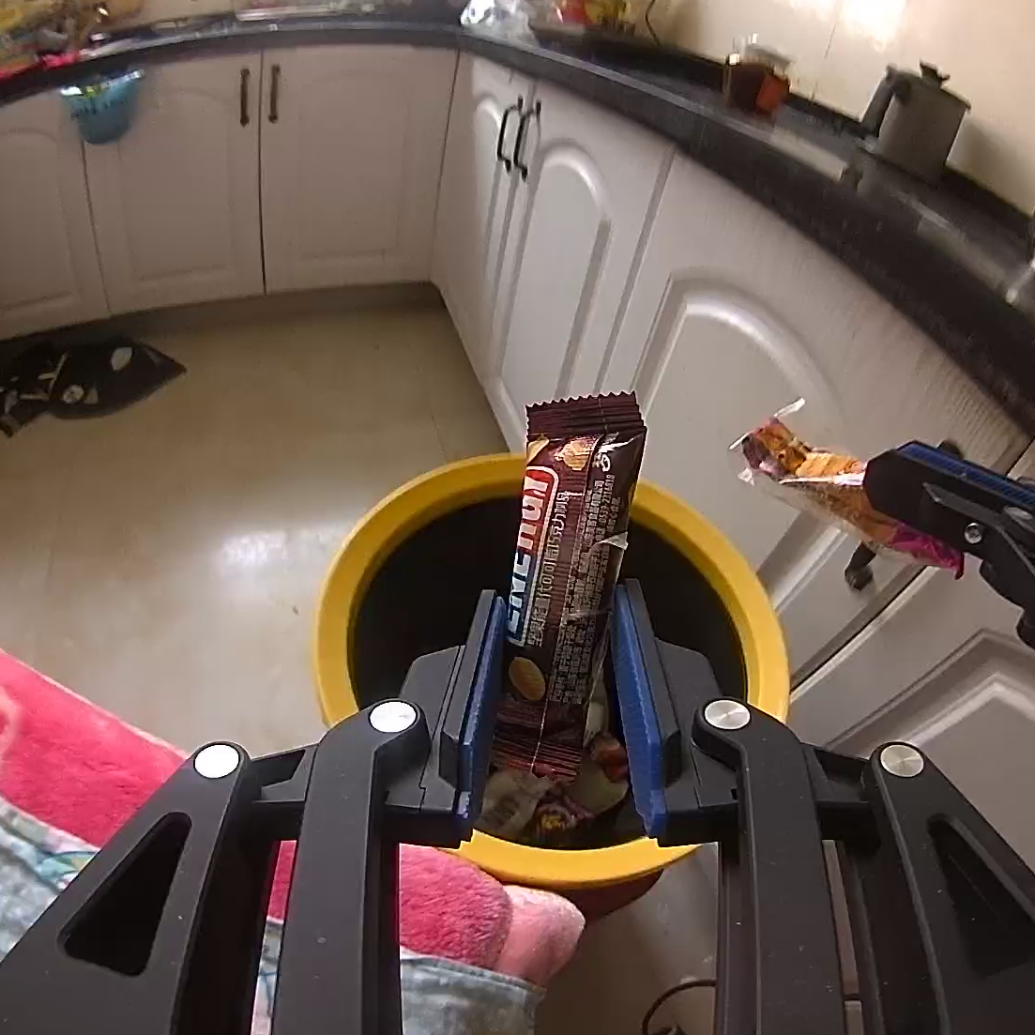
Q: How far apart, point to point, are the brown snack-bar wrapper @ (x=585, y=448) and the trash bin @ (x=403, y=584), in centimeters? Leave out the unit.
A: 27.8
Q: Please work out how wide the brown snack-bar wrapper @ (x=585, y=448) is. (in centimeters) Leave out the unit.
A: 1.9
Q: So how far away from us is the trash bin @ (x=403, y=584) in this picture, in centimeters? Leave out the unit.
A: 35.4
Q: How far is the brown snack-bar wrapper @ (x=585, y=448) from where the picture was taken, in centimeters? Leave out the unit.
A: 10.6
